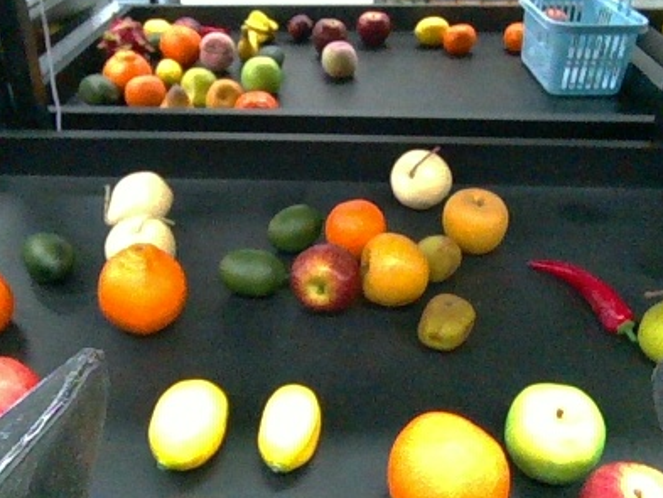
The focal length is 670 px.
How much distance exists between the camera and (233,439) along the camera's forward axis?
633 millimetres

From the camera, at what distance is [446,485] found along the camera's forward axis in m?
0.512

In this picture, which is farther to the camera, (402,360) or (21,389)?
(402,360)

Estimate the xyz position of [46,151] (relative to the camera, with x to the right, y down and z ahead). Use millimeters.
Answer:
(-449, -154, 1043)

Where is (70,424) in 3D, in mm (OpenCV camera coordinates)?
(-34, 23, 87)

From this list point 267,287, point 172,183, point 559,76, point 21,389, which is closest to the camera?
point 21,389

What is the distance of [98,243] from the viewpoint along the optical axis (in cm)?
90.0

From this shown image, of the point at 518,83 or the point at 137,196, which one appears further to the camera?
the point at 518,83

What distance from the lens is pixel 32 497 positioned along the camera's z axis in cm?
7.9

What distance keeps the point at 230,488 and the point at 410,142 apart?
0.615 metres

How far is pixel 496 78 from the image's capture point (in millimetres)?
1487

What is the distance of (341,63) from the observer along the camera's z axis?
144.8 cm

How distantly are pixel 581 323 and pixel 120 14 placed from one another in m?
1.422

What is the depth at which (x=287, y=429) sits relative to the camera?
0.597 m

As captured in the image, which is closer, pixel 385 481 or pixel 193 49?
pixel 385 481

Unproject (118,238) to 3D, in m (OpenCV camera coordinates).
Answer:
(-0.256, -0.012, 0.805)

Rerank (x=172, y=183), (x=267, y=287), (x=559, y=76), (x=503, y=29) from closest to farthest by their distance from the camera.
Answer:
(x=267, y=287), (x=172, y=183), (x=559, y=76), (x=503, y=29)

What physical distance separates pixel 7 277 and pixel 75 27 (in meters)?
0.962

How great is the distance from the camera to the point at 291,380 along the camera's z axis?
697mm

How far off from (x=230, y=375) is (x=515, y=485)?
29.7 cm

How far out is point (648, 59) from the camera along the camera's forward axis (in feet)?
4.678

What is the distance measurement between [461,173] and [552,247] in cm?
21.1

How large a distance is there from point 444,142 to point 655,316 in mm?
434
